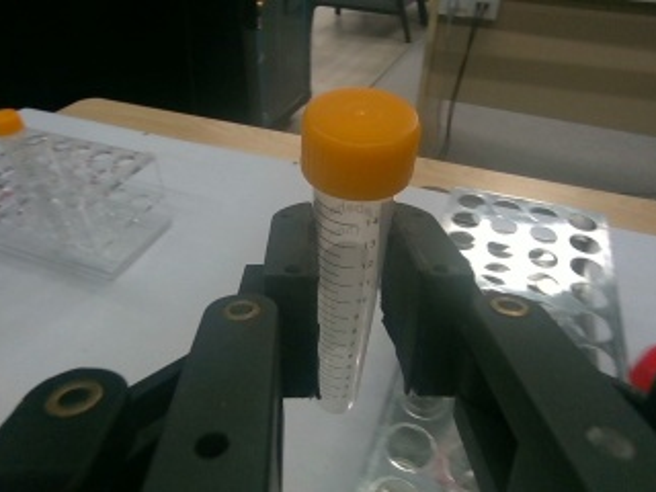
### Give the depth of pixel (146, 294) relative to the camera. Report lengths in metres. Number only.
0.3

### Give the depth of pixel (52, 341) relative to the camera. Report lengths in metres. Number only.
0.3

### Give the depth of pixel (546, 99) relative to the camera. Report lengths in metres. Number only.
1.4

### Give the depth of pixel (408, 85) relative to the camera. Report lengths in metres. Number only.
2.6

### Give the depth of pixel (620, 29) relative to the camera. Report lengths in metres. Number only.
1.2

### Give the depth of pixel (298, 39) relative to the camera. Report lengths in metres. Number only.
1.9

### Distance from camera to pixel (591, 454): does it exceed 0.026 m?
yes

